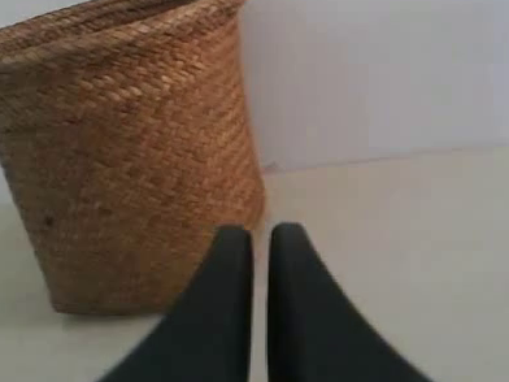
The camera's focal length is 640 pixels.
The distance separating the wicker basket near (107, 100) from the fingertips is 14 inches.
